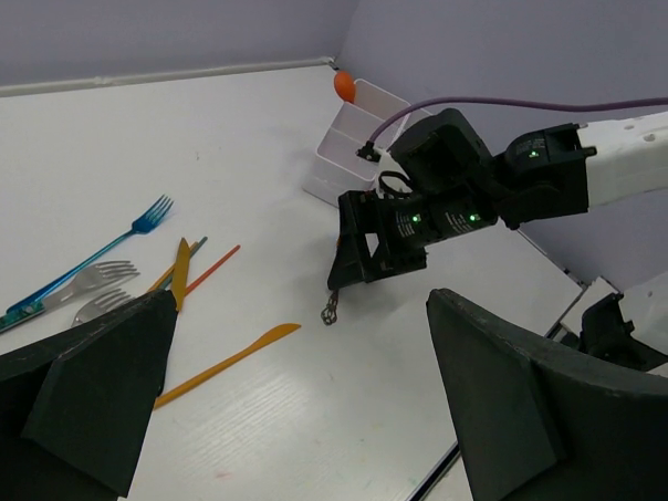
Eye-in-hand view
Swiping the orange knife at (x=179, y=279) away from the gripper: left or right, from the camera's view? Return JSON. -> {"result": "left"}
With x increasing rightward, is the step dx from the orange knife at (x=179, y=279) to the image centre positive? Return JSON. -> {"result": "yes"}
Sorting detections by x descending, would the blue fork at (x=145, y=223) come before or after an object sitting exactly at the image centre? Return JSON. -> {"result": "after"}
